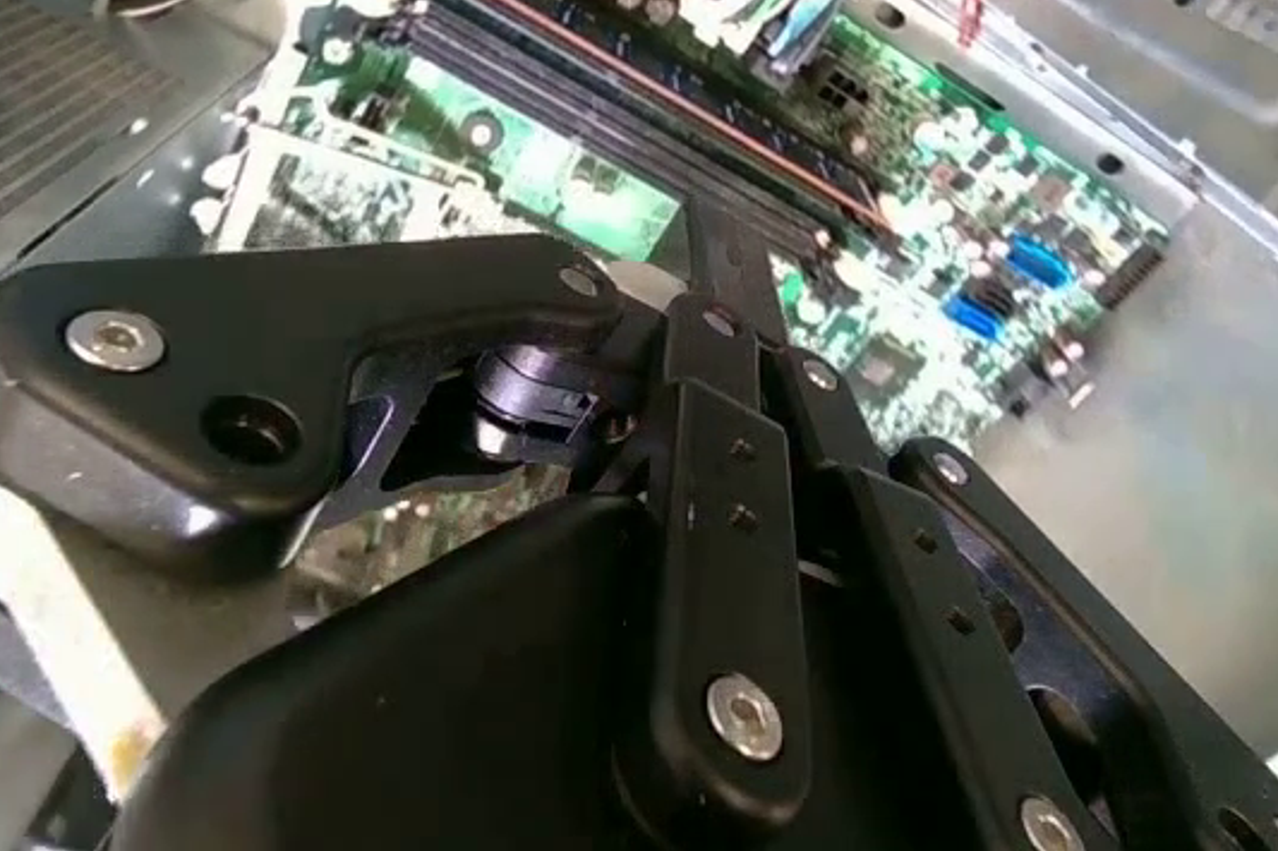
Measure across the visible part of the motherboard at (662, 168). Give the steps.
Actual span: about 23.6 cm
Edge pixels: (375, 17), (1087, 392)
Apparent span = sqrt((1087 - 375)^2 + (392 - 17)^2) = 805 px
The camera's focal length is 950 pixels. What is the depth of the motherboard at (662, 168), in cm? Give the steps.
Distance from the camera = focal length * actual span / apparent span = 950 * 23.6 / 805 = 27.9 cm
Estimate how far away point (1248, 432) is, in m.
0.239
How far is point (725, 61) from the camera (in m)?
0.255
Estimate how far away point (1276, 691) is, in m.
0.201
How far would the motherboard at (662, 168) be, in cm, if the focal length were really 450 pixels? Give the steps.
Distance from the camera = focal length * actual span / apparent span = 450 * 23.6 / 805 = 13.2 cm
